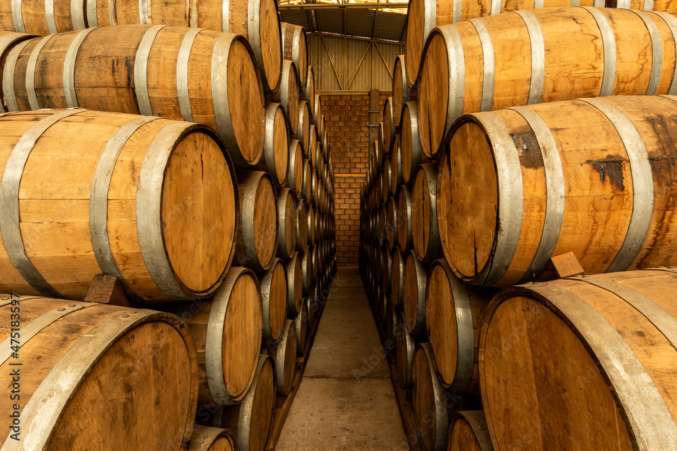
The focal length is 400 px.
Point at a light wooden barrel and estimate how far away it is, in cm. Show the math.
Pixel: (225, 337)
Endpoints: (219, 404), (233, 266)
Size in the image = sqrt((233 - 219)**2 + (404 - 266)**2) = 139 px
Physical size ~ 57.0 cm
Distance from the camera = focal length * physical size / size in the image = 400 * 57.0 / 139 = 164.0 cm
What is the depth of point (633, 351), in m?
1.137
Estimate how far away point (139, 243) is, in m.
1.349
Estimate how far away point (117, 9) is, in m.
1.862
